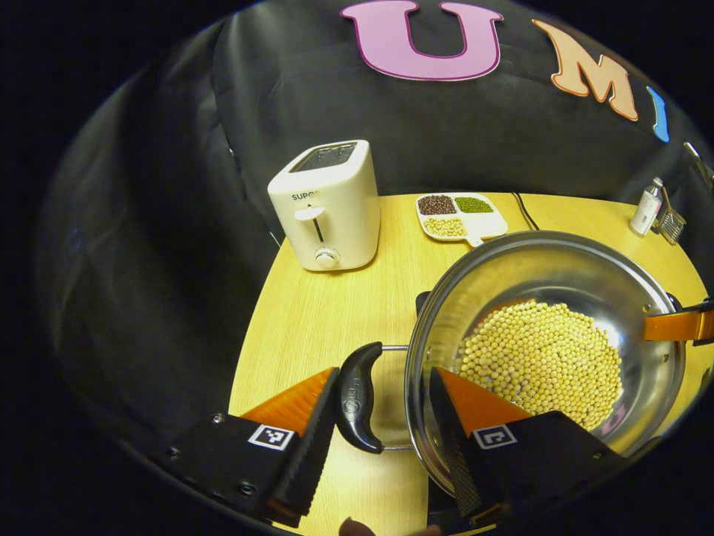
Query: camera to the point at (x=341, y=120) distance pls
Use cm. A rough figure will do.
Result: About 38 cm.
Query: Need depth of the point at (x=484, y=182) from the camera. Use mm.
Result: About 437 mm.
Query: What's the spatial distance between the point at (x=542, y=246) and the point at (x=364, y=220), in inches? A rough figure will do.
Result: About 8 in.
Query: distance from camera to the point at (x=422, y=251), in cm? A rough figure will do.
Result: About 35 cm.
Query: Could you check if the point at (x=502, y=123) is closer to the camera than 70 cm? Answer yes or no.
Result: Yes.
